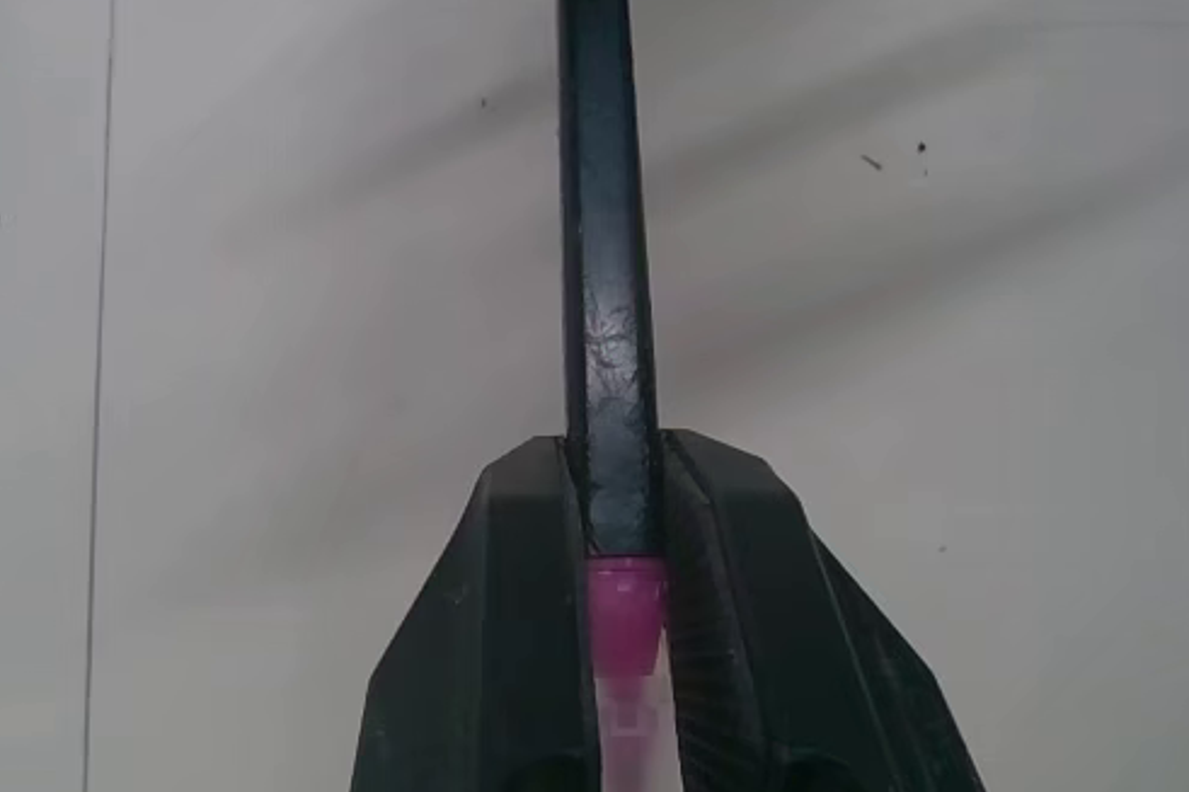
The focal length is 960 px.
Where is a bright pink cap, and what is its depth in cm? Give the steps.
Location: (625, 582)
Endpoints: (627, 558), (627, 676)
Size in pixels = 676 - 558 = 118 px
Actual size ~ 1.2 cm
Depth = focal length * actual size / size in pixels = 960 * 1.2 / 118 = 9.8 cm
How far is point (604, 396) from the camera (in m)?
0.096
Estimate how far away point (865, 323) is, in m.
0.178
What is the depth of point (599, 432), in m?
0.095
